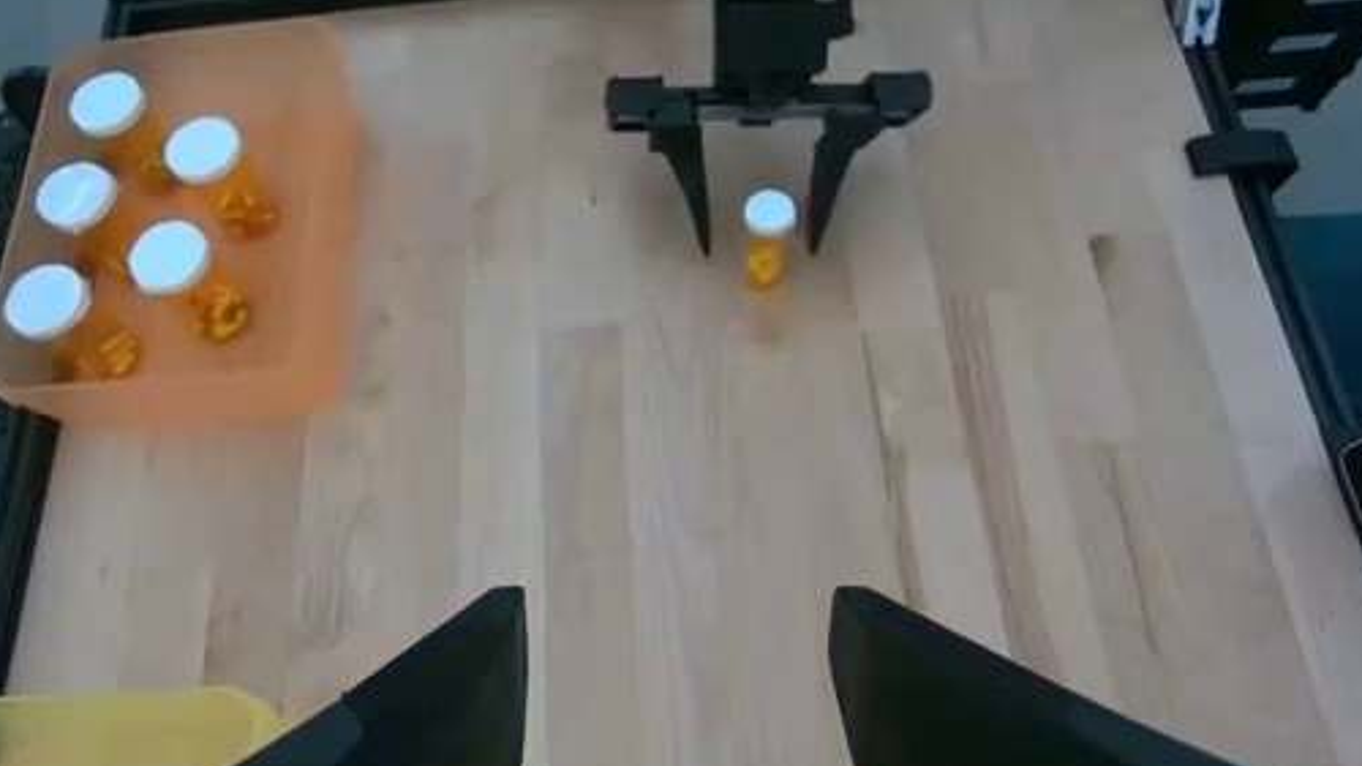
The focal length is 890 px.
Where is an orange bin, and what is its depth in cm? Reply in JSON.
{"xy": [260, 74], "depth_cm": 57.9}
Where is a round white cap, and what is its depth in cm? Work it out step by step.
Location: (170, 252)
Edges: (129, 257), (208, 257)
Apparent size = 208 - 129 = 79 px
Real size ≈ 4.6 cm
Distance = focal length × real size / apparent size = 890 × 4.6 / 79 = 51.8 cm
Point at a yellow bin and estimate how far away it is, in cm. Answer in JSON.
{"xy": [102, 751], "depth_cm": 46.1}
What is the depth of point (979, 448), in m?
0.480
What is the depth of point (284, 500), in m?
0.506
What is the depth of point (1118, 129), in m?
0.547
